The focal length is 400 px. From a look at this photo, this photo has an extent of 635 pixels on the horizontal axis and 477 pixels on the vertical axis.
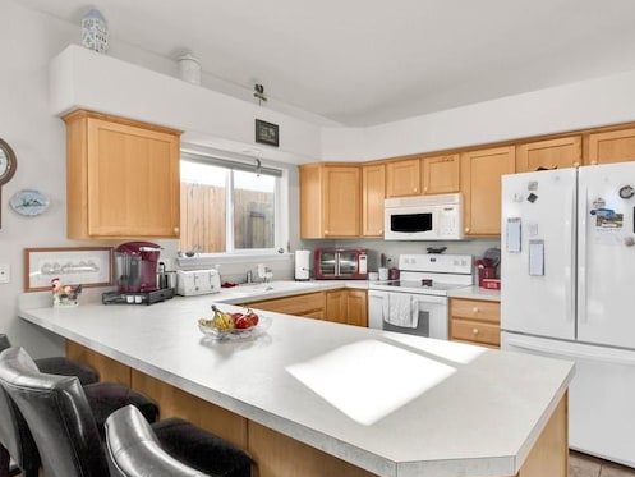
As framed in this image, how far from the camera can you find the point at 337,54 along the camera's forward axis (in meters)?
3.00

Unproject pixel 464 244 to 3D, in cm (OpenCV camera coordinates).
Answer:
(142, 6, 379)

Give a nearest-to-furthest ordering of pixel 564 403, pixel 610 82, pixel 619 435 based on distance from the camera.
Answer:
1. pixel 564 403
2. pixel 619 435
3. pixel 610 82

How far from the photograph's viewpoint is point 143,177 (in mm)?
2767

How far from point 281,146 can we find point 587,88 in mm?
2414

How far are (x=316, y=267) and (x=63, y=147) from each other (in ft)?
7.90

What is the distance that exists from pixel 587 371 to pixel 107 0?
3.59 metres

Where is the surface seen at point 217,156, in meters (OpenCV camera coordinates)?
(-0.88, -0.73, 3.67)

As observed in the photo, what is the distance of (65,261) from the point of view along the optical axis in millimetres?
2704

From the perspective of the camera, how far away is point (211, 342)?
1.66 metres

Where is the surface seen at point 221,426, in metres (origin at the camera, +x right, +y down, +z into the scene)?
(-0.32, 0.63, 1.37)

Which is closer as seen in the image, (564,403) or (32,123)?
(564,403)

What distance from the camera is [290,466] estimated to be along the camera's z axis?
114 centimetres

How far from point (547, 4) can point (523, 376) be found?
220 cm

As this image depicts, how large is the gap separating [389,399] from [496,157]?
283 centimetres

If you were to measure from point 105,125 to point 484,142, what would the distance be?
110 inches

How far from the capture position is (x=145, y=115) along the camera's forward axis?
2.70m

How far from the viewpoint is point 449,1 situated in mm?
2299

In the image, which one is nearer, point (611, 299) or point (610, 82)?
point (611, 299)

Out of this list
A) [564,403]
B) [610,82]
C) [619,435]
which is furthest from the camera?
[610,82]

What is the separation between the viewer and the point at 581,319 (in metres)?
2.32

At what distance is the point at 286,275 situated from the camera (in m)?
4.24

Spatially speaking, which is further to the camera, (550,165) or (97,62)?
(550,165)
